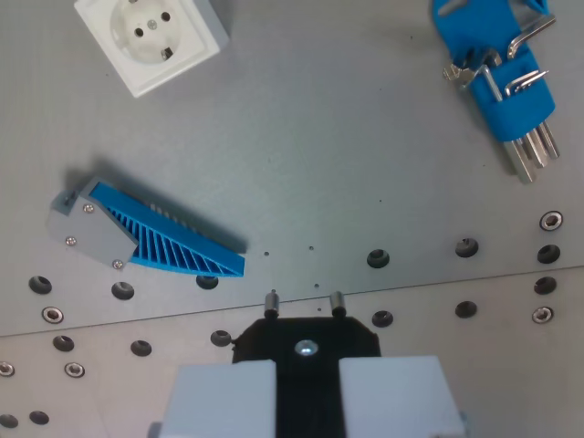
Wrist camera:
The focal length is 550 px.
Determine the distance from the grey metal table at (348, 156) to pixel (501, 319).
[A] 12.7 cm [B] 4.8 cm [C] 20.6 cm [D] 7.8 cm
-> C
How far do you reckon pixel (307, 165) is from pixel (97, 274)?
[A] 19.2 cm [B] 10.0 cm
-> A
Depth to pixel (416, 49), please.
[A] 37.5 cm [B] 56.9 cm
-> A
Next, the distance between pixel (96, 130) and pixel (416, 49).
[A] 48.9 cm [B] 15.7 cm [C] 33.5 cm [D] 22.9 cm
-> D
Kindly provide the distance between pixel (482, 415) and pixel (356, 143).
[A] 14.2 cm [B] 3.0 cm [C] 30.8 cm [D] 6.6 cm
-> C
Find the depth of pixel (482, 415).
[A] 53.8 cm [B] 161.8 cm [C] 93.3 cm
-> A
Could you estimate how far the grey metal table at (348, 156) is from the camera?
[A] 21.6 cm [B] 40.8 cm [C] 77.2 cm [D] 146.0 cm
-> B
